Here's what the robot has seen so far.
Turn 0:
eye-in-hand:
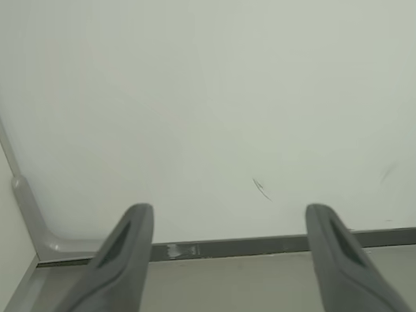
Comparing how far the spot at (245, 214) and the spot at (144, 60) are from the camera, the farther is the spot at (245, 214).
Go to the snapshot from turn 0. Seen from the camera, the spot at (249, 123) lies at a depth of 76.5 centimetres.
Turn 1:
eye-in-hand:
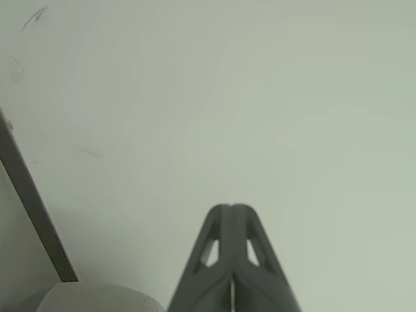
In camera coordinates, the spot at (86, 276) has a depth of 94.0 centimetres.
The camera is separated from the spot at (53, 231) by 88.9 centimetres.
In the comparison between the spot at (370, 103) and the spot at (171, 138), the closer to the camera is the spot at (370, 103).
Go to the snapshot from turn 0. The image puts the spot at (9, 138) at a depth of 80.4 centimetres.
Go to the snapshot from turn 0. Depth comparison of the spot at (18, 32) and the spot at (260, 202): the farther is the spot at (260, 202).
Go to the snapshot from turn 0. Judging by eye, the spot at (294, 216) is 85.3 centimetres from the camera.
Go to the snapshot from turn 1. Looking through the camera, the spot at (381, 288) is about 80.7 centimetres away.
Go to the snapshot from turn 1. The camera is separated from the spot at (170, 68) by 70.0 centimetres.
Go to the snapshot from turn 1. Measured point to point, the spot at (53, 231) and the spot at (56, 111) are 30.0 centimetres apart.
